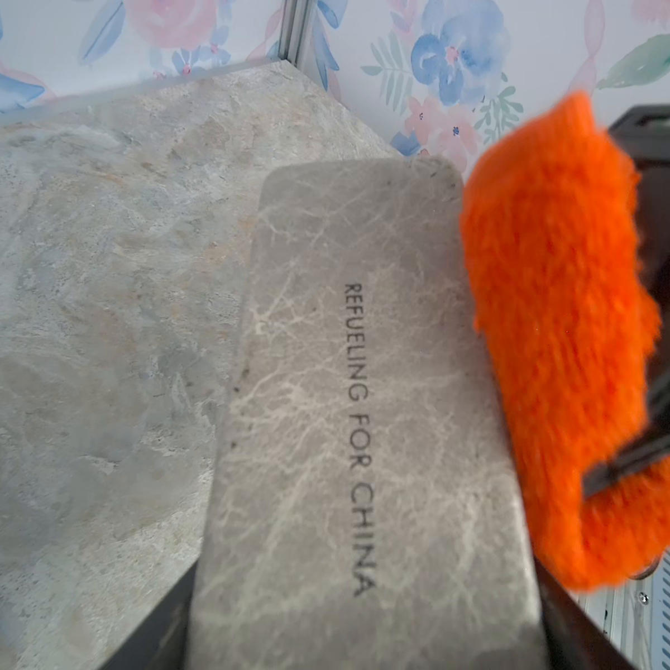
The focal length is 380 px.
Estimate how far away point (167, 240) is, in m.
0.383
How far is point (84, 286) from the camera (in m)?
0.328
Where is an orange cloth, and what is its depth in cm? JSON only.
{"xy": [566, 310], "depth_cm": 6.7}
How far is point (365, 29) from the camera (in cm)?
63.9
